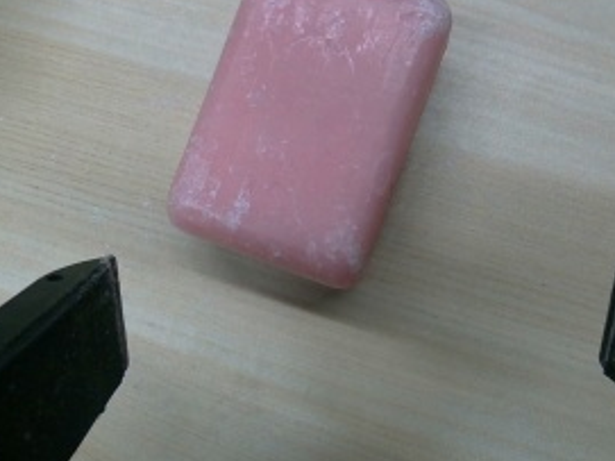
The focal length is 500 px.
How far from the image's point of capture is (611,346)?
8.4 centimetres

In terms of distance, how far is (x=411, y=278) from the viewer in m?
0.143

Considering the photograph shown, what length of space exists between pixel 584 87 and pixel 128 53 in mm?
140

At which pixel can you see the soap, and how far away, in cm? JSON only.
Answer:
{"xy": [314, 121], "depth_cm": 11.9}

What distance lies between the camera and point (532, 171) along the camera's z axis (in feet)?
0.462

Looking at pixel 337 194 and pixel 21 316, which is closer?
pixel 21 316

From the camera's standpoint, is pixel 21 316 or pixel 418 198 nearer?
pixel 21 316

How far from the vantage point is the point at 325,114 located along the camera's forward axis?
0.390 feet

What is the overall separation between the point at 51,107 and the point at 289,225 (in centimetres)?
9.9

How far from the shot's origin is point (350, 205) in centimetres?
11.6

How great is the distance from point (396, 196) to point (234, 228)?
0.169ft

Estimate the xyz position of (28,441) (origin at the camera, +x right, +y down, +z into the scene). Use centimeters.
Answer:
(-3.6, 2.7, 6.4)

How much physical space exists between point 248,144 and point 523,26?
3.55 inches

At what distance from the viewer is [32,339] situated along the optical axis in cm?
6.5

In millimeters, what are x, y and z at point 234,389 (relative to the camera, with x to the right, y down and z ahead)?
(-22, 48, 148)

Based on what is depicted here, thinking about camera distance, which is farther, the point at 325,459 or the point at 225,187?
the point at 325,459

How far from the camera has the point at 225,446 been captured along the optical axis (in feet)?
0.482

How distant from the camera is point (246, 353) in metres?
0.148
